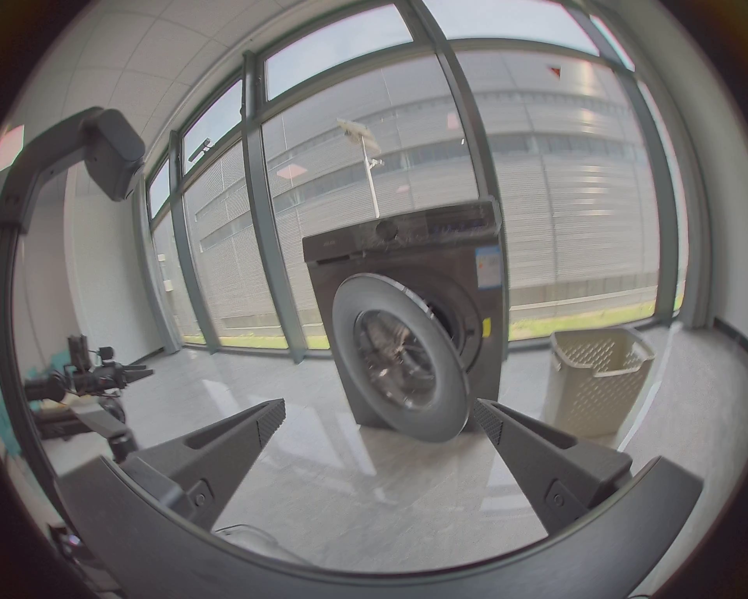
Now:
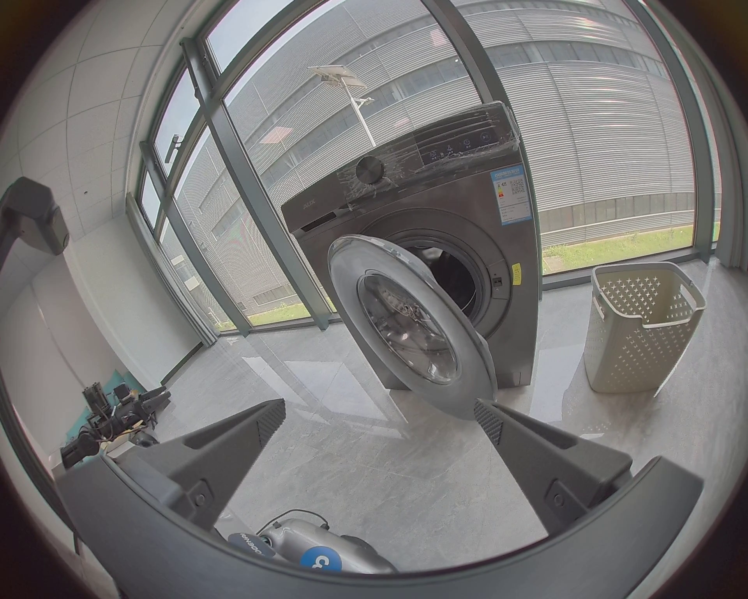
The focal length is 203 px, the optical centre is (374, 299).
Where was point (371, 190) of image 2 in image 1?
[384, 245]
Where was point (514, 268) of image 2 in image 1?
[485, 322]
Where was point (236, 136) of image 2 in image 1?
[263, 161]
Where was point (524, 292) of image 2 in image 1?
[491, 344]
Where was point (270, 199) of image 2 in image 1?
[276, 228]
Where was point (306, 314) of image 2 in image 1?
[281, 345]
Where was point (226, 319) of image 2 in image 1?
[193, 332]
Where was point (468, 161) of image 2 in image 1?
[460, 238]
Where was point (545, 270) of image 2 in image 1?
[511, 334]
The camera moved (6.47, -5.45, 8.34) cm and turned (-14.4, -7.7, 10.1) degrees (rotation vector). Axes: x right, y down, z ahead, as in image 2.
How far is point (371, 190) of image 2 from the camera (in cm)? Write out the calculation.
In image 1: (384, 245)
Lens distortion: too large to triangulate
Depth by eye ≈ 40.2 cm
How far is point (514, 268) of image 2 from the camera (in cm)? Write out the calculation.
In image 1: (485, 322)
Lens distortion: too large to triangulate
Depth by eye ≈ 39.8 cm
